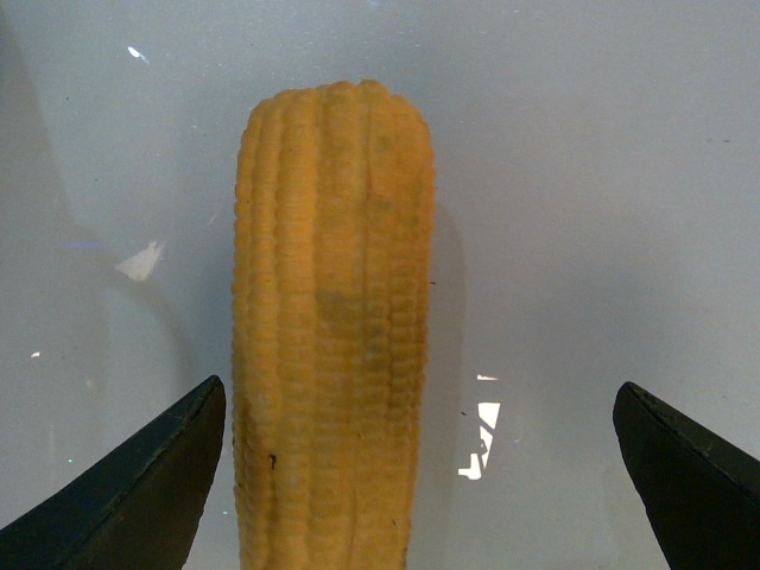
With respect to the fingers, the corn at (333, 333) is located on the left.
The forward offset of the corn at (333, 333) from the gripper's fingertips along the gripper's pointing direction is 0.3 inches.
